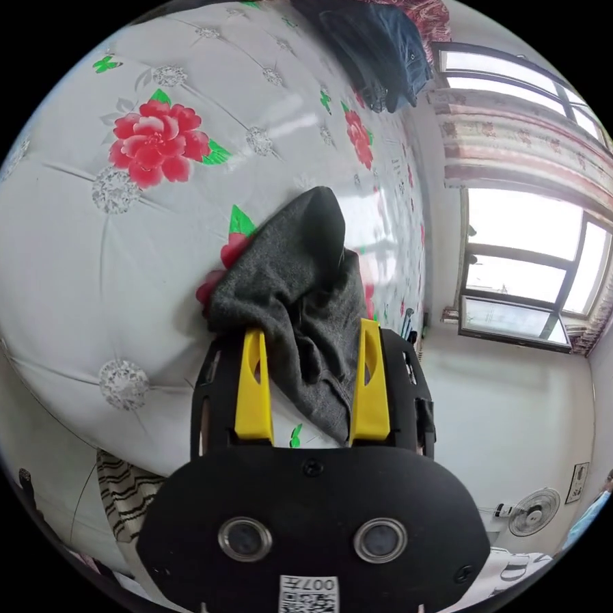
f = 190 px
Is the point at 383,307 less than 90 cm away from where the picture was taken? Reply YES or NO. YES
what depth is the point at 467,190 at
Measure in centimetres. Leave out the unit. 118.4
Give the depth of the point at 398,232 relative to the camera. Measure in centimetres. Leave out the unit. 58.9
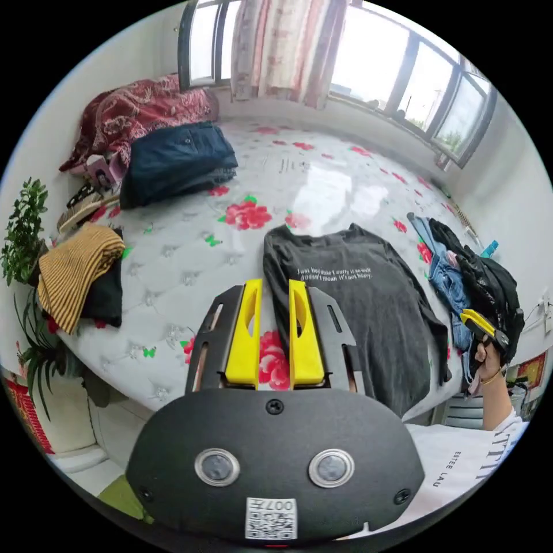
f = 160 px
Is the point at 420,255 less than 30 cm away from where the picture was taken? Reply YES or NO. NO
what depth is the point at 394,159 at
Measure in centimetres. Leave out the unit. 108.9
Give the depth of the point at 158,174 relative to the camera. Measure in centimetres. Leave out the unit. 34.6
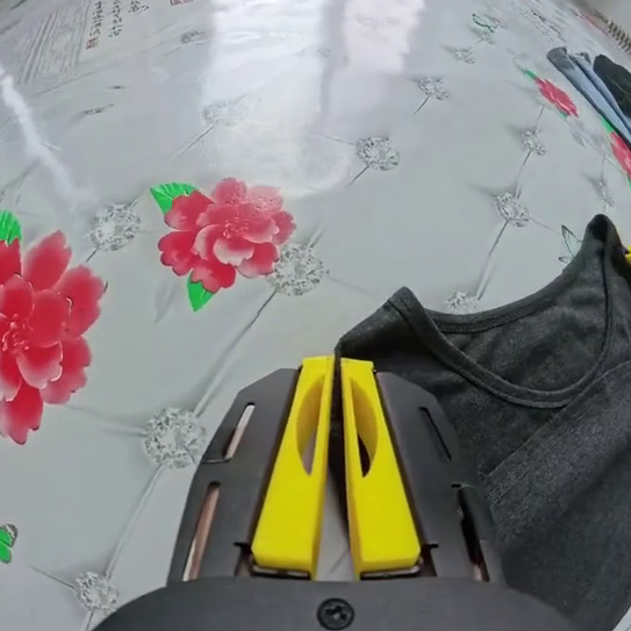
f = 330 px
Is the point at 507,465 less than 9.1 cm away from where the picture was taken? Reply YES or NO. NO
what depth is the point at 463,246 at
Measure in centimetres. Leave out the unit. 21.3
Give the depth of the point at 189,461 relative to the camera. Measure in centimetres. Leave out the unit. 15.5
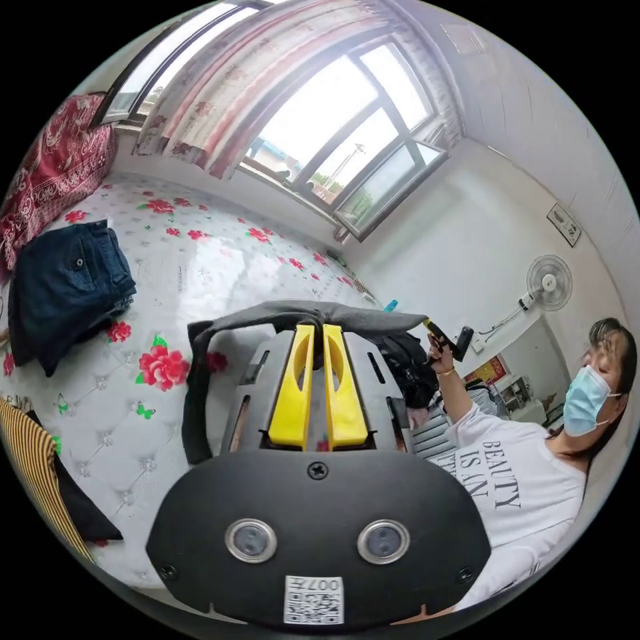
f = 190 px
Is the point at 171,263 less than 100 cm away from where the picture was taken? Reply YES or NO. YES
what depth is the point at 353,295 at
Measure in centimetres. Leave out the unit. 181.9
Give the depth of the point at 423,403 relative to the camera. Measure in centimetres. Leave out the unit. 94.7
